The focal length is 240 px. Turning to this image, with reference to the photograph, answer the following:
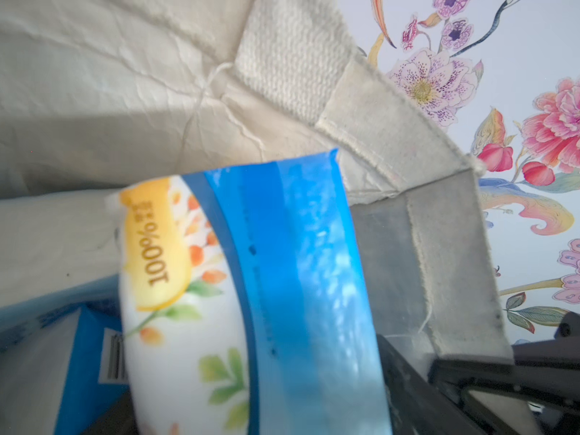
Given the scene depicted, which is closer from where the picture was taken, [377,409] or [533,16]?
[377,409]

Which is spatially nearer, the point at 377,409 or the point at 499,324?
the point at 377,409

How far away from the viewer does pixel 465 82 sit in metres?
0.34

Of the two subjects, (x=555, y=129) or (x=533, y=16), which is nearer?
(x=533, y=16)

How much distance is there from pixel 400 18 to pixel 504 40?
12.8cm

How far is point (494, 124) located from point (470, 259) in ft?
1.13

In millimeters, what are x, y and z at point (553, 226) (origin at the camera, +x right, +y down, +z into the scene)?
(384, 11, 373)

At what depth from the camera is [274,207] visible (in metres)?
0.06

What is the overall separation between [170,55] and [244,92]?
0.03 metres

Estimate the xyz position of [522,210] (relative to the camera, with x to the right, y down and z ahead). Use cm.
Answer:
(34.9, -1.0, 38.2)

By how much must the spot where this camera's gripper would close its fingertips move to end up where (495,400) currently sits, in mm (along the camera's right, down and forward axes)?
(101, 32, 25)

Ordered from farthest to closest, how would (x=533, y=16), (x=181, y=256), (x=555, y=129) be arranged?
(x=555, y=129) → (x=533, y=16) → (x=181, y=256)

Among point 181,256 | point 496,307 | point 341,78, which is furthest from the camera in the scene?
point 496,307

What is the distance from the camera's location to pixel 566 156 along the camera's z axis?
32.9cm

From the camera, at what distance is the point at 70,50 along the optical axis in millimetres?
70

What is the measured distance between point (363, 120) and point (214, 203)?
0.07 metres

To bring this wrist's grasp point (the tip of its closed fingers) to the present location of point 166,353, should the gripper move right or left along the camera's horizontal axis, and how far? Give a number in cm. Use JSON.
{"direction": "left", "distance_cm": 2.5}

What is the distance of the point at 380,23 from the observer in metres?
0.35

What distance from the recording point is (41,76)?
0.07 metres

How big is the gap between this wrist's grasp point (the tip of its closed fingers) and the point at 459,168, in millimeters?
99

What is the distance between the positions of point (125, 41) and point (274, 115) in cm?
5.1

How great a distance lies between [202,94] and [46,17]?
0.04 m

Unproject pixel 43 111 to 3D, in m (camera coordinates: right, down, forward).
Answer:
(-0.083, -0.034, 0.078)

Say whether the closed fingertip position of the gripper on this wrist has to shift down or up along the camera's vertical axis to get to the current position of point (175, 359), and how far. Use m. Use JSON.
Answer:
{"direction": "up", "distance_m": 0.017}

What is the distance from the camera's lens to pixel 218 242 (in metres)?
0.06

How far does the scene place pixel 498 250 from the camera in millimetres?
426

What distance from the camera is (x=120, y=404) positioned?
0.06 m
